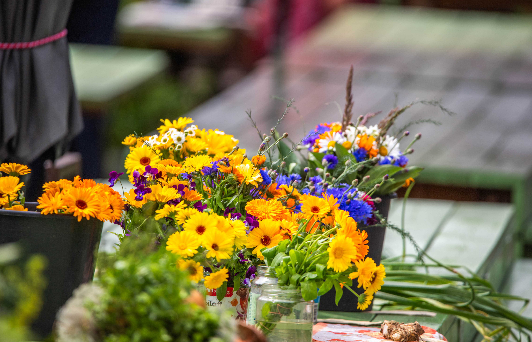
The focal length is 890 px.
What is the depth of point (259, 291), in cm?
123.3
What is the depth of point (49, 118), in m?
1.78
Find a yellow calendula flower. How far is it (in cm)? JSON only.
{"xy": [265, 209], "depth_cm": 125.2}
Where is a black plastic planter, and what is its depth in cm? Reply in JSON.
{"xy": [372, 253], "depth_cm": 150.2}
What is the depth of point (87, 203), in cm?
122.9
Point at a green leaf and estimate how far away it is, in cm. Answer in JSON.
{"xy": [399, 180], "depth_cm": 148.2}
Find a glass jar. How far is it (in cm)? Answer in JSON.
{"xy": [258, 291], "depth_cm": 123.5}
